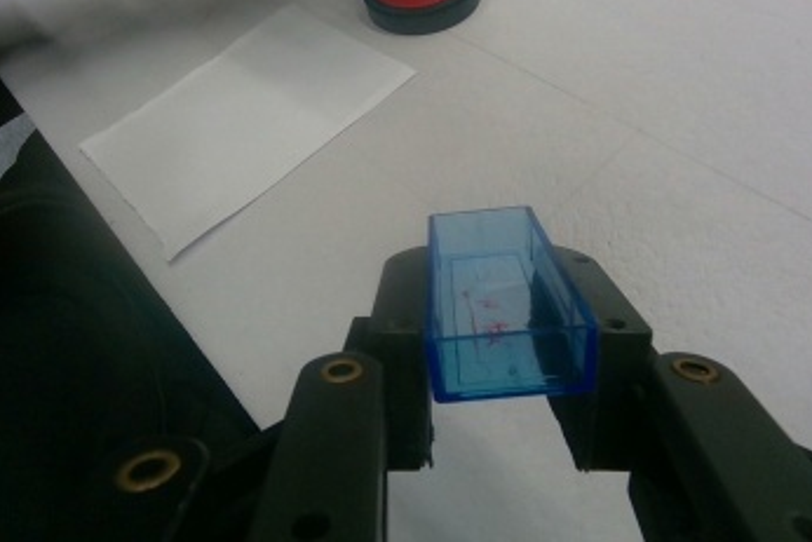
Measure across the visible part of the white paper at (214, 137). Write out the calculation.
Actual span ≈ 14.6 cm
Endpoints: (127, 200), (350, 40)
Span in pixels = √((350 - 127)² + (200 - 40)²) = 274 px
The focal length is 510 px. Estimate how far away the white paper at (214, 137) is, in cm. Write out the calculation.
Distance = focal length · actual span / span in pixels = 510 · 14.6 / 274 = 27.2 cm
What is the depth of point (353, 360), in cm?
7.3
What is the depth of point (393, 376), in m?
0.077
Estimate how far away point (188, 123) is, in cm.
27.1
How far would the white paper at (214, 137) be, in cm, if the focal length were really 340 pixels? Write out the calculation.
Distance = focal length · actual span / span in pixels = 340 · 14.6 / 274 = 18.1 cm
